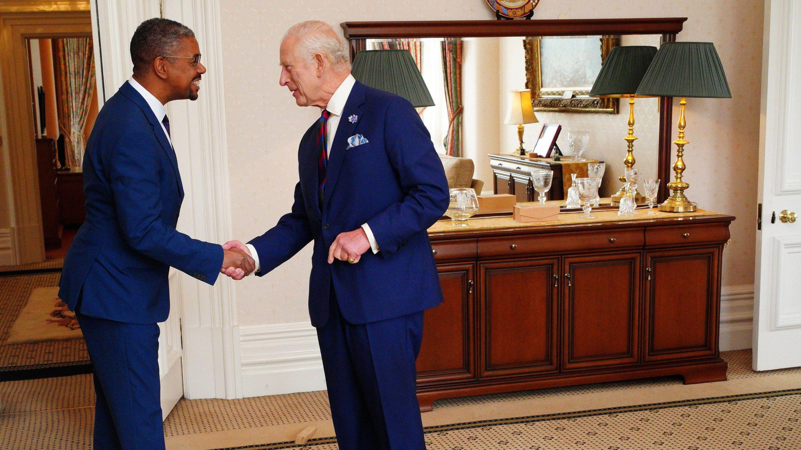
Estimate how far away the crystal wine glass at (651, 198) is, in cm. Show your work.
Opposite edges: (651, 179), (650, 214)
Actual size ≈ 19.3 cm
Apparent size = √((651 - 650)² + (214 - 179)²) = 35 px
Focal length ≈ 730 px
Distance from the camera = focal length × actual size / apparent size = 730 × 19.3 / 35 = 402.5 cm
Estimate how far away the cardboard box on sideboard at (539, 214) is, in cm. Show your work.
Opposite edges: (513, 213), (559, 212)
Actual size ≈ 23.8 cm
Apparent size = √((559 - 513)² + (213 - 212)²) = 46 px
Distance from the camera = focal length × actual size / apparent size = 730 × 23.8 / 46 = 377.7 cm
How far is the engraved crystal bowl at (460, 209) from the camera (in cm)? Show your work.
Opposite edges: (462, 188), (462, 226)
Actual size ≈ 19.8 cm
Apparent size = 226 - 188 = 38 px
Distance from the camera = focal length × actual size / apparent size = 730 × 19.8 / 38 = 380.4 cm
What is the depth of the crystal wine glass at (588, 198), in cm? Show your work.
Opposite edges: (586, 177), (586, 217)
Actual size ≈ 21.4 cm
Apparent size = 217 - 177 = 40 px
Distance from the camera = focal length × actual size / apparent size = 730 × 21.4 / 40 = 390.5 cm
